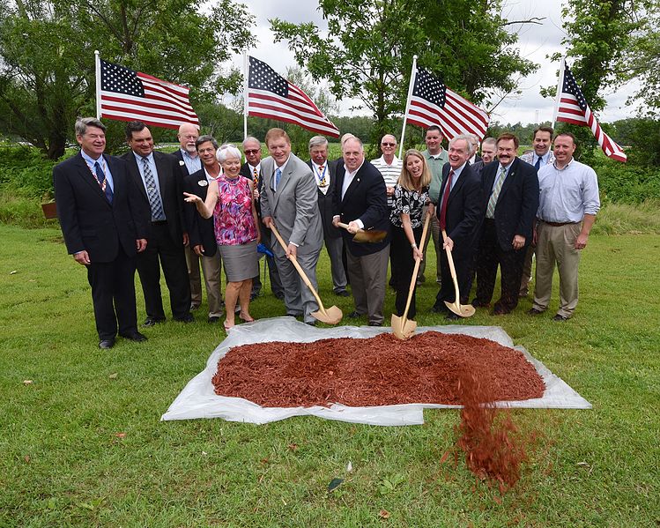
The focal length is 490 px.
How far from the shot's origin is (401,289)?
580cm

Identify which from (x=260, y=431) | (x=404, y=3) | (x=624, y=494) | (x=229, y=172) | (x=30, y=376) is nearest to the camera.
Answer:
(x=624, y=494)

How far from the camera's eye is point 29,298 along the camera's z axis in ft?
23.1

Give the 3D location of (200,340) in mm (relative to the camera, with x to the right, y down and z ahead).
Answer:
(-1362, 806, 5152)

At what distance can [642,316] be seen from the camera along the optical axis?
18.6 feet

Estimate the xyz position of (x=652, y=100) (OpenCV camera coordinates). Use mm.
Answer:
(13356, -6788, 20297)

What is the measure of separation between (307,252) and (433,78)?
155 inches

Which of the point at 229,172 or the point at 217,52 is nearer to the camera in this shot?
the point at 229,172

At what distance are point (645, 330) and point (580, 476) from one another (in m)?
3.02

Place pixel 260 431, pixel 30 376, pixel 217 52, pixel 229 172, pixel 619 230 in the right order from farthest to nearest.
pixel 217 52
pixel 619 230
pixel 229 172
pixel 30 376
pixel 260 431

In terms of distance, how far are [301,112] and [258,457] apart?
5.23 metres

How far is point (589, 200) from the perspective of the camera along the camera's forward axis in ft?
17.6

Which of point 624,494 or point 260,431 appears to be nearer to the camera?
point 624,494

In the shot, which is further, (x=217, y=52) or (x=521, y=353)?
(x=217, y=52)

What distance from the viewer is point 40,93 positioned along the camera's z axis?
62.6 ft

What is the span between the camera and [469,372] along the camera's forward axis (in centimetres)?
377

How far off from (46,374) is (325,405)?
2593mm

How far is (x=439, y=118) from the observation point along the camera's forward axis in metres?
7.69

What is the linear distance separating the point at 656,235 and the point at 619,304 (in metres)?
7.14

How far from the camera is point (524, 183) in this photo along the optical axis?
18.0ft

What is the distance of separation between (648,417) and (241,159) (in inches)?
167

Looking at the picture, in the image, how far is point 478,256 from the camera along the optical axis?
238 inches

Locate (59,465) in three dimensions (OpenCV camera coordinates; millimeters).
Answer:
(-1656, 1235, 3000)
